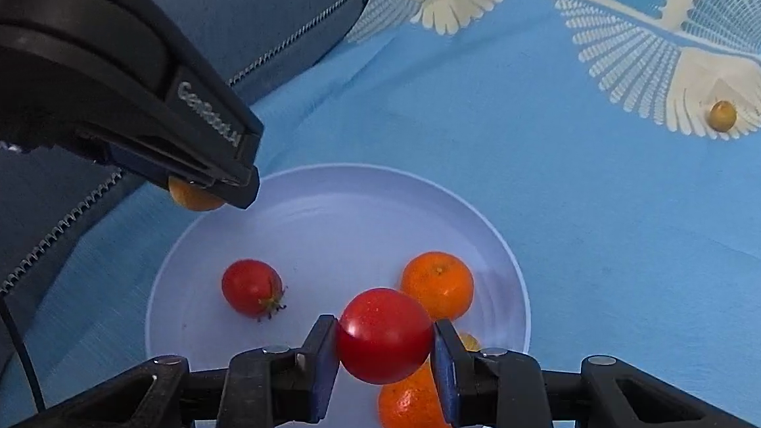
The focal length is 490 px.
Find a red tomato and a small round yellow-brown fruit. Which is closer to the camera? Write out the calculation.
Red tomato: at (385, 335), depth ~ 12.0 cm
Small round yellow-brown fruit: at (721, 116), depth ~ 35.0 cm
Compare the depths: 12.0 < 35.0
Answer: red tomato
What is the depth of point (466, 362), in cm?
10.2
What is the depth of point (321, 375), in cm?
10.2
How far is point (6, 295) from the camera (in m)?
0.218
